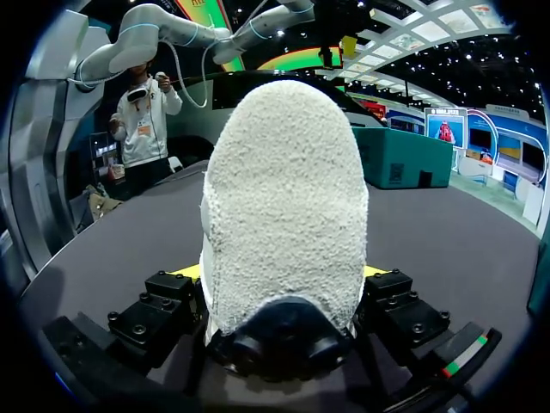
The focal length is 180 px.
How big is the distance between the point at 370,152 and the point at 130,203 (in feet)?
1.986

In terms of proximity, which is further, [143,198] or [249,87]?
[249,87]

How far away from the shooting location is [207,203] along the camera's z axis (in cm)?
6.7

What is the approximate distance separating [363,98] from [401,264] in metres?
5.967

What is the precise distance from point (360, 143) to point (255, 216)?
0.485 meters

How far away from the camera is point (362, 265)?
65 mm

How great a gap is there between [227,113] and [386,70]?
5113 mm

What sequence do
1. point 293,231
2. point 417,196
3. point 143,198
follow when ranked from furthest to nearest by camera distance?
point 143,198 → point 417,196 → point 293,231

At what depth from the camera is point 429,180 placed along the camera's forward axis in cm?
36.8

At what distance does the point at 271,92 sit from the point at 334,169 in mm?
40

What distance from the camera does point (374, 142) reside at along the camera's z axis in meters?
0.385

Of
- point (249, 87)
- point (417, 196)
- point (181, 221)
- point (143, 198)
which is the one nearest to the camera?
point (181, 221)

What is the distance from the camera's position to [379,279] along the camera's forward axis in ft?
0.240

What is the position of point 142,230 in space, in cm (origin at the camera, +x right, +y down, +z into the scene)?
(-20.8, 4.9, 21.8)

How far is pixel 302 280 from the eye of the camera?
0.061 meters

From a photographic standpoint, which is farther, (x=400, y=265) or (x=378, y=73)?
(x=378, y=73)

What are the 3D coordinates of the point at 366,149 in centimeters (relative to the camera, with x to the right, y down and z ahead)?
(22.9, -12.7, 42.6)

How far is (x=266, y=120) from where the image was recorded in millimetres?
65

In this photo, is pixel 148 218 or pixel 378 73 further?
pixel 378 73

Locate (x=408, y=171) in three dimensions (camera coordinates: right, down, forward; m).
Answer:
(0.313, -0.063, 0.356)

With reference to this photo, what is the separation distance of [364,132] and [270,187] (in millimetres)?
459

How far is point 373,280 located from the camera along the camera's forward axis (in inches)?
2.91

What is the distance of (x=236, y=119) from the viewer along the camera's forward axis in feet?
0.216
